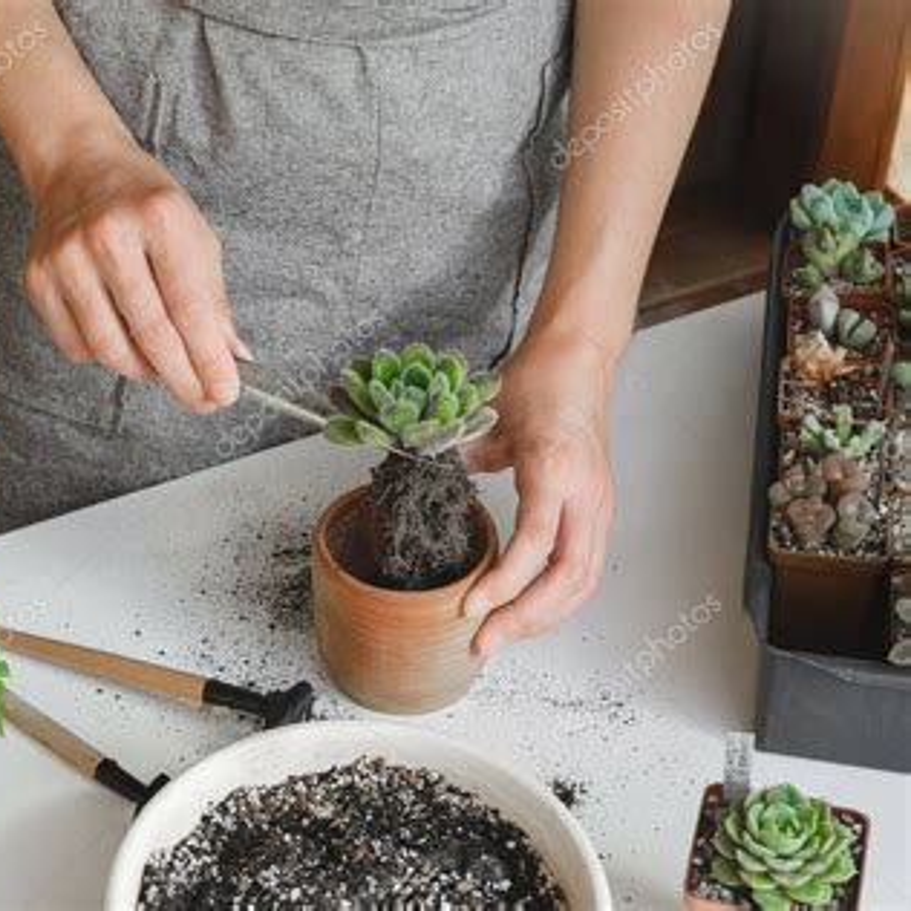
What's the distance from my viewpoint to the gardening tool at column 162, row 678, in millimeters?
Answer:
1492 millimeters or so.
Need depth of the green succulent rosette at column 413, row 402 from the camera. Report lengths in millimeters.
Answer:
About 1416 millimeters from the camera.
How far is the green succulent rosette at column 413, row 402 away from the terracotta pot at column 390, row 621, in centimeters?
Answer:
Somewhere around 11.5 centimeters.
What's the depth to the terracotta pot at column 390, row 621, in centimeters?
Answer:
144.3 centimeters from the camera.
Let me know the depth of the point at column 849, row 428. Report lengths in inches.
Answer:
Roughly 61.2 inches.
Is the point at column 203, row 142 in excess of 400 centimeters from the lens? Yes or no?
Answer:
no
